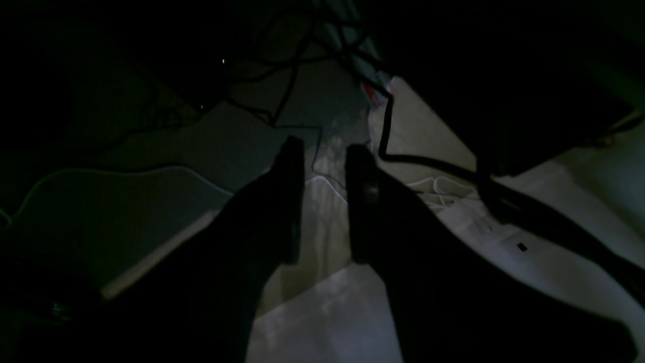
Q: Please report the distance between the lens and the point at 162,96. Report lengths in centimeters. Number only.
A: 45.2
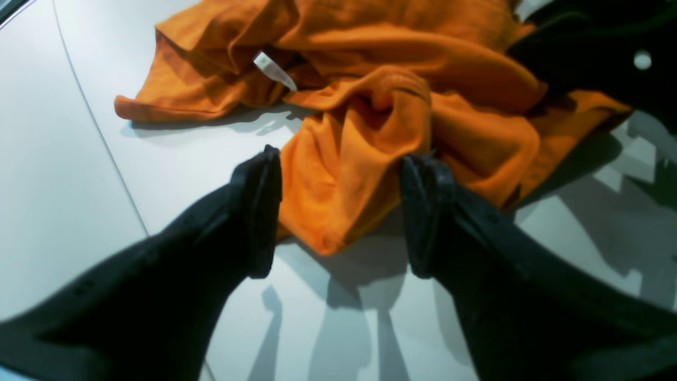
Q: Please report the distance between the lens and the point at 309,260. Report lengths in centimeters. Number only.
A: 16.2
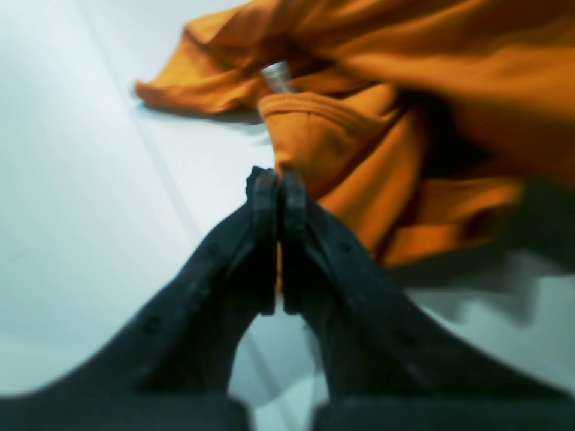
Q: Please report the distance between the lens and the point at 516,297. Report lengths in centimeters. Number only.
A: 17.0
